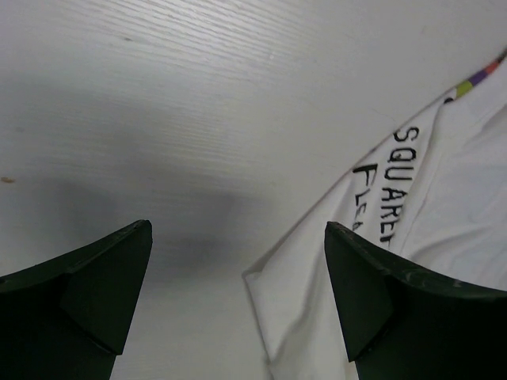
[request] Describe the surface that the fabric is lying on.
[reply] The fabric lies on a smooth, flat, light greyish surface with a faint wood-like grain.
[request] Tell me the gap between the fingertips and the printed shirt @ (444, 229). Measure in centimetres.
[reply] The distance separating the printed shirt @ (444, 229) from the fingertips is 23.3 centimetres.
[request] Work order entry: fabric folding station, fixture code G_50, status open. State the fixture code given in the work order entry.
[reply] The fixture code is G_50.
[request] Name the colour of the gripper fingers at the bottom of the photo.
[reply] The gripper fingers are black.
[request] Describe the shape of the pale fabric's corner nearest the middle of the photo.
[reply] It comes to a blunt, rounded point.
